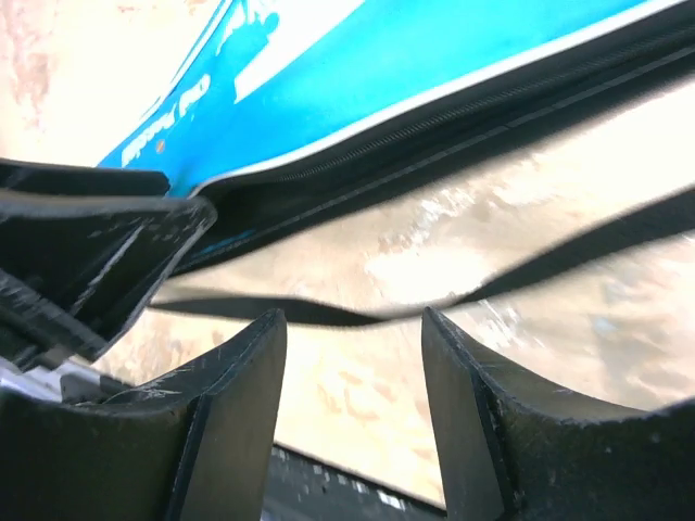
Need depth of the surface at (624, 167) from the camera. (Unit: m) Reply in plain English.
The camera sees the surface at (624, 167) at a depth of 0.177m.
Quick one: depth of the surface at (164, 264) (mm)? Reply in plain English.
Relative to the camera, the surface at (164, 264) sits at a depth of 192mm.
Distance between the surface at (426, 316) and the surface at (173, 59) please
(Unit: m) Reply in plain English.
The Euclidean distance from the surface at (426, 316) to the surface at (173, 59) measures 0.288m.
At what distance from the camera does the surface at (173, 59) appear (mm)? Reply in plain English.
The z-distance from the camera to the surface at (173, 59) is 311mm.
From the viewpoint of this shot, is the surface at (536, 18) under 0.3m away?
yes
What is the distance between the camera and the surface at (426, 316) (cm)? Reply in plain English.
The range from the camera to the surface at (426, 316) is 13.8cm.
